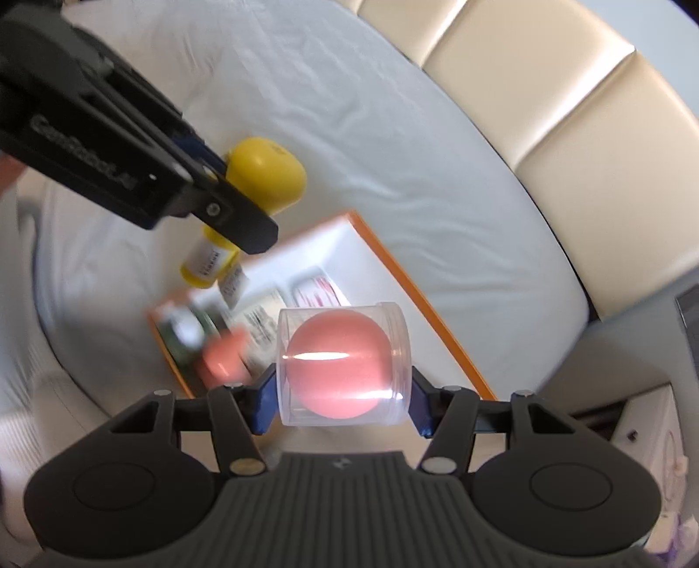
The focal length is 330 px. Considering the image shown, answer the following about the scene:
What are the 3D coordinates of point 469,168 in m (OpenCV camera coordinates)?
(0.277, -0.284, 0.662)

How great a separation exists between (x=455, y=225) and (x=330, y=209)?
233 mm

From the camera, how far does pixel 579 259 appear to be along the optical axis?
629 millimetres

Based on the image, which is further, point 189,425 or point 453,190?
point 453,190

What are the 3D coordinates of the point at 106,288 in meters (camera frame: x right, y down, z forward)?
(-0.288, -0.009, 0.320)

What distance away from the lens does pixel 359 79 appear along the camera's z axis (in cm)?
68.9

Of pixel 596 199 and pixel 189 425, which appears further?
pixel 596 199

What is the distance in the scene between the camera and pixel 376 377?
0.12 m

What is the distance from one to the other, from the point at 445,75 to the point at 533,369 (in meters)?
0.81

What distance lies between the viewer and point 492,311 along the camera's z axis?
50.2cm

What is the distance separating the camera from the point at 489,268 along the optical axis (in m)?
0.54

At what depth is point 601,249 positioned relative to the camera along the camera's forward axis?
568 millimetres

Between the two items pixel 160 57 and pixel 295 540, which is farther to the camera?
pixel 160 57

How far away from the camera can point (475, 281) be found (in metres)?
0.52

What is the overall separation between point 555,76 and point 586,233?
1.230 feet

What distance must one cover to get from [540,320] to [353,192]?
16.34 inches

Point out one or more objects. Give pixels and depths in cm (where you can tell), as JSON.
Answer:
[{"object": "pink sponge", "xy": [339, 363], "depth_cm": 11.9}, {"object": "orange box", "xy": [420, 302], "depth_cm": 31.9}, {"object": "pink bottle", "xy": [223, 358]}]

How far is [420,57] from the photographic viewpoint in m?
0.81
